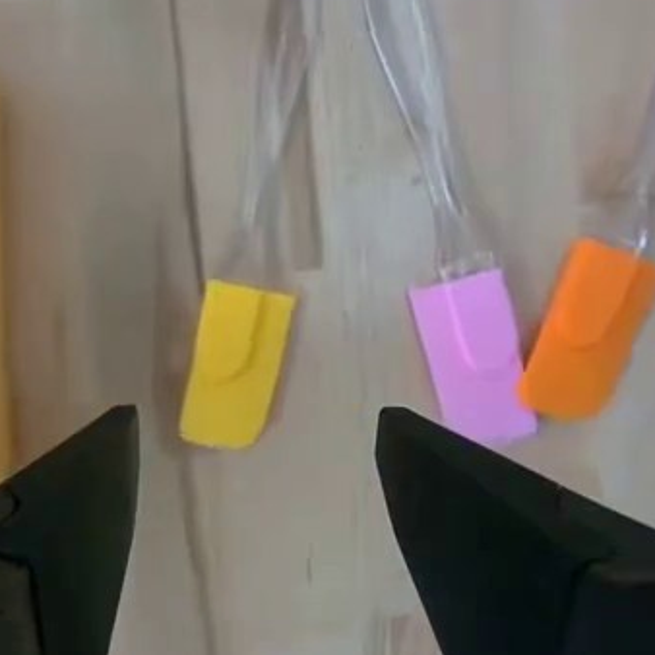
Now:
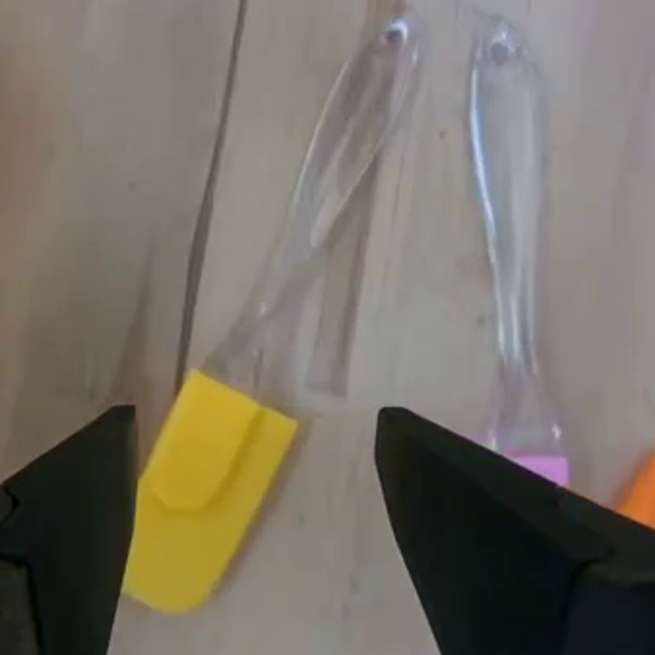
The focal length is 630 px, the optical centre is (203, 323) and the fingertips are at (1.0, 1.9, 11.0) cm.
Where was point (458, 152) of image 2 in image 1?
[365, 55]
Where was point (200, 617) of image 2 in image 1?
[257, 448]
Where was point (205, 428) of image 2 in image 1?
[227, 319]
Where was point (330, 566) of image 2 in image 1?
[344, 394]
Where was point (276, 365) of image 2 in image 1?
[267, 259]
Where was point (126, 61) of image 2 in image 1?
[98, 60]
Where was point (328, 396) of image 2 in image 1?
[311, 271]
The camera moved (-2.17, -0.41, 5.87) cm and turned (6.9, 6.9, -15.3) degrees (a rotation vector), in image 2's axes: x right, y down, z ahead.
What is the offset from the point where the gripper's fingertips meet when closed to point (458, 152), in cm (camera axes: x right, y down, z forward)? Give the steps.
Match in image 1: (365, 55)
Lens distortion: small
Without the rotation = (365, 55) rotated by (-6.9, -6.9, 15.3) degrees = (333, 184)
Shift in x = 333 − 458 = -125 px
Pixels from centre = 333 − 203 = 130 px
Depth = (focal length × move right − pixels from centre × move ahead) / shift = (630 × (-2.17) − 130 × 5.87) / (-125) = (-1367.1 − 763.1) / (-125) = -2130.2 / (-125) = 17.0 cm
Right of the camera = (x − centre x) × depth / focal length = (458 − 203) × 17.0 / 630 = 6.9 cm
Down from the camera = (y − centre y) × depth / focal length = (152 − 323) × 17.0 / 630 = -4.6 cm
Offset = (right, down, depth) − fingertips = (6.9, -4.6, 17.0) − (1.0, 1.9, 11.0) = (5.9, -6.5, 6.0) cm
Between the fingers? no
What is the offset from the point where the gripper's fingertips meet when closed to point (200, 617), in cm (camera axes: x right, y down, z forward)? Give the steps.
Match in image 1: (257, 448)
Lens distortion: small
Without the rotation = (257, 448) rotated by (-6.9, -6.9, 15.3) degrees = (136, 528)
Shift in y = 528 − 617 = -89 px
Pixels from centre = 528 − 323 = 205 px
Depth = (focal length × move down − pixels from centre × move ahead) / shift = (630 × (-0.41) − 205 × 5.87) / (-89) = (-258.3 − 1203.35) / (-89) = -1461.65 / (-89) = 16.4 cm
Right of the camera = (x − centre x) × depth / focal length = (200 − 203) × 16.4 / 630 = -0.1 cm
Down from the camera = (y − centre y) × depth / focal length = (617 − 323) × 16.4 / 630 = 7.7 cm
Offset = (right, down, depth) − fingertips = (-0.1, 7.7, 16.4) − (1.0, 1.9, 11.0) = (-1.1, 5.8, 5.4) cm
Between the fingers? no
